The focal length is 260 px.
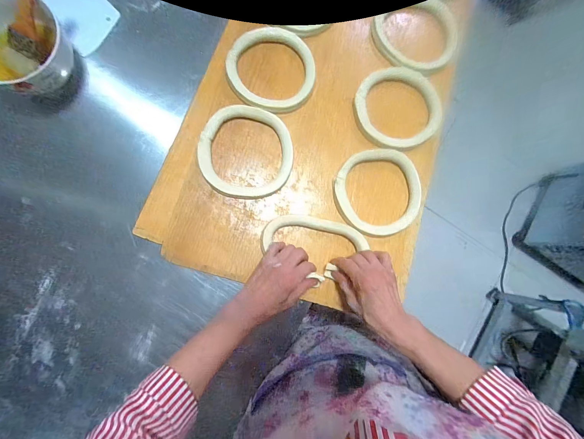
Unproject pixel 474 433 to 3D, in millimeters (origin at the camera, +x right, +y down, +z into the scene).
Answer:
(137, 160, 199)

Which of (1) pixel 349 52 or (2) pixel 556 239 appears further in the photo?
(2) pixel 556 239

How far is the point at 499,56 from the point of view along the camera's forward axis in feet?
4.41

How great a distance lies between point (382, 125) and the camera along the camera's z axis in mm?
525

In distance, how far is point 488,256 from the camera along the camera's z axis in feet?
4.65

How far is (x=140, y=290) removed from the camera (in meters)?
0.44

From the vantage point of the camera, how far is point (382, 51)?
52.3 cm

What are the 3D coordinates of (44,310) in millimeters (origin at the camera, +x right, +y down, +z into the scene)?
(-392, 144, 420)

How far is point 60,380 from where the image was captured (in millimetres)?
412

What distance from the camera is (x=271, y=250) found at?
0.42 metres

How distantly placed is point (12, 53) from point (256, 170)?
437mm

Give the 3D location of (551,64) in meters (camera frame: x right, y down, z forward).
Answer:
(1.212, -0.724, 1.237)

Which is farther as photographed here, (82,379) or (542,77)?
(542,77)

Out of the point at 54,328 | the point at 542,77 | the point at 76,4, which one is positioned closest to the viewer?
the point at 54,328

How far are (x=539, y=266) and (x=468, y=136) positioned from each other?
0.78m

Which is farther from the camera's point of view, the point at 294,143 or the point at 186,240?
the point at 294,143

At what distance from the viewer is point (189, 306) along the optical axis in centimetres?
43.6

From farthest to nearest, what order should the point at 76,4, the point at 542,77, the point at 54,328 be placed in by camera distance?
1. the point at 542,77
2. the point at 76,4
3. the point at 54,328

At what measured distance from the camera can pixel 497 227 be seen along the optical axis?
1.43m

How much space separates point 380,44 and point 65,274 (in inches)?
27.58

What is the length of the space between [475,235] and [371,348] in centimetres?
137.3

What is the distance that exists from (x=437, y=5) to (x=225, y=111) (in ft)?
1.62

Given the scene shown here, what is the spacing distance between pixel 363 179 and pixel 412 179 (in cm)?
8.7
